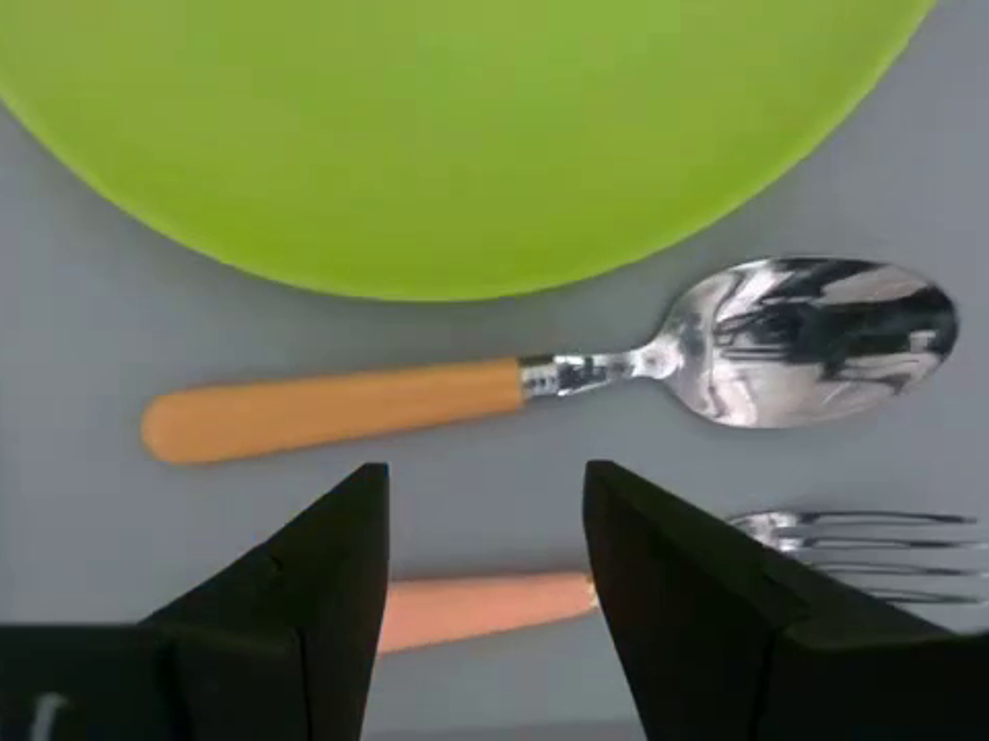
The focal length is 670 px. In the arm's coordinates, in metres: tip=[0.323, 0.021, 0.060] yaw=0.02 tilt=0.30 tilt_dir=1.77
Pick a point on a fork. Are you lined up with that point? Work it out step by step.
Fork: pixel (441, 610)
Going straight down, the gripper lands at: (473, 429)
Gap right in the image ≈ -0.008 m
Gap up in the image ≈ -0.045 m
Image right, in the arm's axes = (cos(yaw), sin(yaw)) = (cos(0.02), sin(0.02)) = (1.000, 0.020)
Image up, in the arm's axes = (-sin(yaw), cos(yaw)) = (-0.020, 1.000)
Move = gap right × image right + gap up × image up = -0.008 × (1.000, 0.020) + (-0.045) × (-0.020, 1.000) = (-0.007, -0.045) m
Target = tip + move = (0.323, 0.021) + (-0.007, -0.045) = (0.316, -0.024) m
Length of the move = √((-0.007)² + (-0.045)²) = 0.046 m
Lined up (within 0.02 m)? 0.046 ≥ 0.02, so no
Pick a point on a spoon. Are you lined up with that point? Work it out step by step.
Spoon: pixel (798, 338)
Going straight down, the gripper lands at: (473, 429)
Gap right in the image ≈ 0.081 m
Gap up in the image ≈ 0.024 m
Image right, in the arm's axes = (cos(yaw), sin(yaw)) = (cos(0.02), sin(0.02)) = (1.000, 0.020)
Image up, in the arm's axes = (-sin(yaw), cos(yaw)) = (-0.020, 1.000)
Move = gap right × image right + gap up × image up = 0.081 × (1.000, 0.020) + 0.024 × (-0.020, 1.000) = (0.081, 0.026) m
Target = tip + move = (0.323, 0.021) + (0.081, 0.026) = (0.404, 0.047) m
Length of the move = √(0.081² + 0.026²) = 0.085 m
Lined up (within 0.02 m)? 0.085 ≥ 0.02, so no
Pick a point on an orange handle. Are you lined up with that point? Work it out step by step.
Orange handle: pixel (217, 422)
Going straight down, the gripper lands at: (473, 429)
Gap right in the image ≈ -0.064 m
Gap up in the image ≈ 0.003 m
Image right, in the arm's axes = (cos(yaw), sin(yaw)) = (cos(0.02), sin(0.02)) = (1.000, 0.020)
Image up, in the arm's axes = (-sin(yaw), cos(yaw)) = (-0.020, 1.000)
Move = gap right × image right + gap up × image up = -0.064 × (1.000, 0.020) + 0.003 × (-0.020, 1.000) = (-0.064, 0.002) m
Target = tip + move = (0.323, 0.021) + (-0.064, 0.002) = (0.259, 0.023) m
Length of the move = √((-0.064)² + 0.002²) = 0.064 m
Lined up (within 0.02 m)? 0.064 ≥ 0.02, so no
